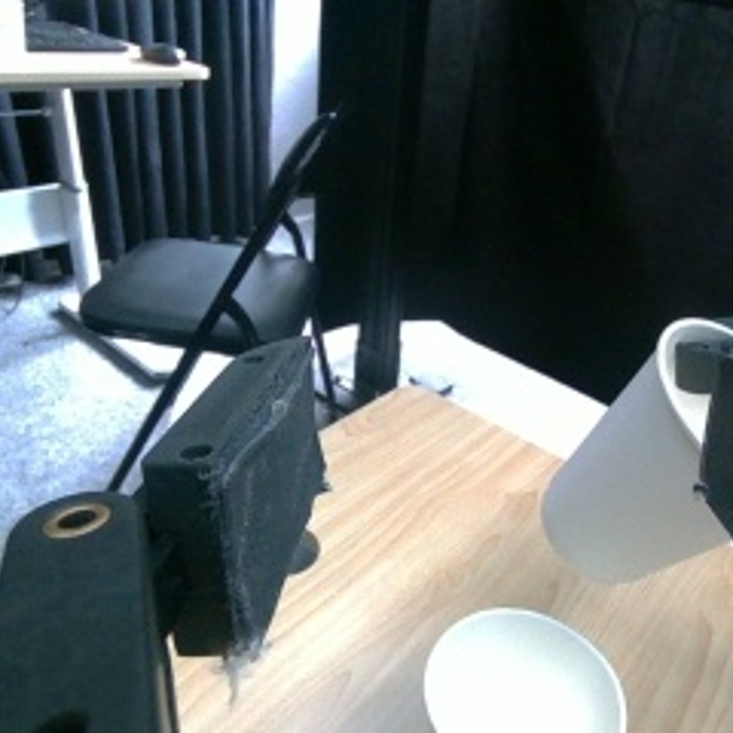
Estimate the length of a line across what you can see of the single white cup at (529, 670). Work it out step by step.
Real size ~ 8.5 cm
Endpoints: (426, 670), (612, 670)
Apparent size = 612 - 426 = 186 px
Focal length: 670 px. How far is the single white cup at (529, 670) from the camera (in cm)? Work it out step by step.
Distance from the camera = focal length * real size / apparent size = 670 * 8.5 / 186 = 30.6 cm
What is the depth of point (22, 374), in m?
1.627
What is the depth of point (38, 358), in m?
1.692
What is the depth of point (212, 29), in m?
2.053
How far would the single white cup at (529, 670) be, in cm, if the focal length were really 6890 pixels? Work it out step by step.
Distance from the camera = focal length * real size / apparent size = 6890 * 8.5 / 186 = 314.9 cm
